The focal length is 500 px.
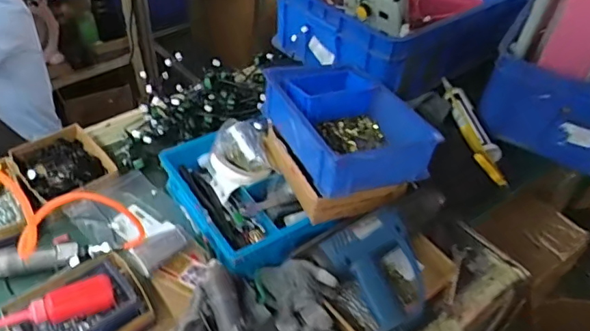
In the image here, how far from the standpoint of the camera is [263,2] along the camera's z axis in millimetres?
2173

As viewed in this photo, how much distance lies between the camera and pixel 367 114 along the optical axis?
0.929 metres

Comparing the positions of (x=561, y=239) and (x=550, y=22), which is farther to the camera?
(x=561, y=239)

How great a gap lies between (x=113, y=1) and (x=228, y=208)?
1229mm

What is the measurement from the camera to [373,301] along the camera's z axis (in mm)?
715

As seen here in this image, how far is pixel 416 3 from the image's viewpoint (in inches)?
41.41

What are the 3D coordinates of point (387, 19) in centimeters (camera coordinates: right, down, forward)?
(18.7, -29.6, 100.8)

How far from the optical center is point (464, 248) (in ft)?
2.850

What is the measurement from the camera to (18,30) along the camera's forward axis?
107.1cm

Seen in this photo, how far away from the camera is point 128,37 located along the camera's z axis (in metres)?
1.850

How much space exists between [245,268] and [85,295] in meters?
0.243

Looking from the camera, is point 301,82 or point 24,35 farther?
point 24,35

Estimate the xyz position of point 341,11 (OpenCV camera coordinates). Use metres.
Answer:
(0.102, -0.338, 1.089)

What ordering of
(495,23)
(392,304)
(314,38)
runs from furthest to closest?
(314,38) > (495,23) > (392,304)

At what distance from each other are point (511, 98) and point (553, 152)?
0.152m

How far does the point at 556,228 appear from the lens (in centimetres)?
133.4

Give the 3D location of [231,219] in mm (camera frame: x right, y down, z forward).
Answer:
(-110, 94, 866)

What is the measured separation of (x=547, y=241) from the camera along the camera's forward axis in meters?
1.339

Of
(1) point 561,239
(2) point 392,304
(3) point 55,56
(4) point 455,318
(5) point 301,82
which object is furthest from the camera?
(3) point 55,56

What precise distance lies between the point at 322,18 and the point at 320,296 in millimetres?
670

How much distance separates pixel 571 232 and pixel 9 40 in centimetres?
144.7

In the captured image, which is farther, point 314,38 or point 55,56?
point 55,56

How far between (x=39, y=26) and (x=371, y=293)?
5.099 feet
